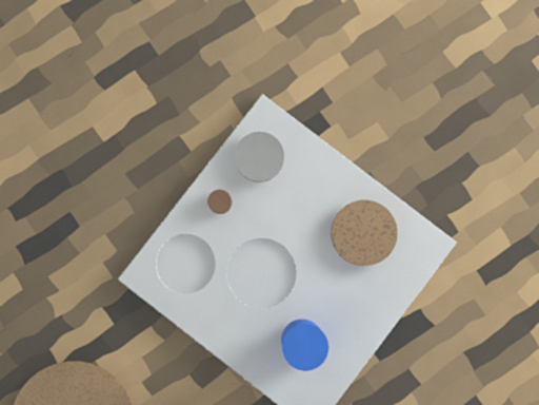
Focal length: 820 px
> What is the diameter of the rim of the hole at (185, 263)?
4.4 centimetres
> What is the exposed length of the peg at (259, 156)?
0.9 centimetres
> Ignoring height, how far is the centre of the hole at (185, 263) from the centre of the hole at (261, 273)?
5.7 centimetres
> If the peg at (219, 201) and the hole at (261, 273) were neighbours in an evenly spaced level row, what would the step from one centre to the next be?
6.1 centimetres
